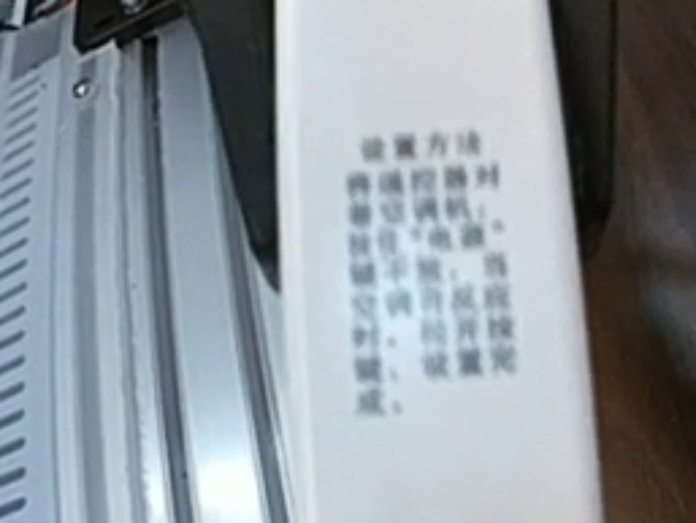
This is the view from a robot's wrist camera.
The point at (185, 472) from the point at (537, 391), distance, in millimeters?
Straight line: 197 millimeters.
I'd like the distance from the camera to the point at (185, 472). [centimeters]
About 25.9 centimeters from the camera.
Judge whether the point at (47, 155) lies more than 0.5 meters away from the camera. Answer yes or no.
No.
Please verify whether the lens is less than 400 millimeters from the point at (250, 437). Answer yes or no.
Yes.
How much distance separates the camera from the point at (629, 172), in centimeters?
I'd say 25.8 centimeters.
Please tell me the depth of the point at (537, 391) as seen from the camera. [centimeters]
The depth is 7.9 centimeters.
